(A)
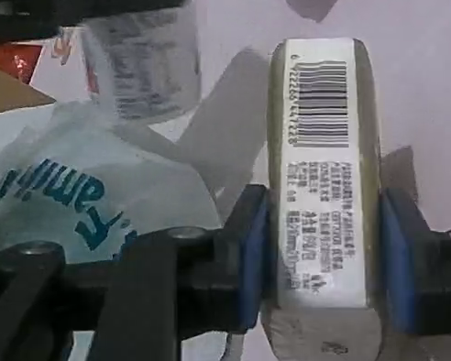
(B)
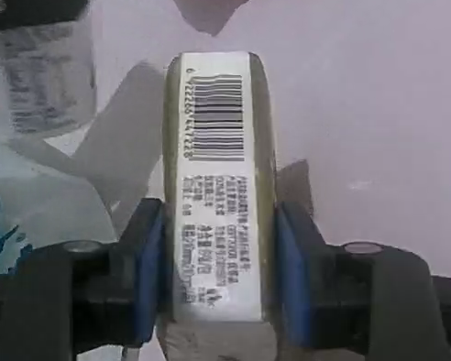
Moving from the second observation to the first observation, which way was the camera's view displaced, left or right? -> left
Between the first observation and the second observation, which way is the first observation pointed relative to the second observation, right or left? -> left
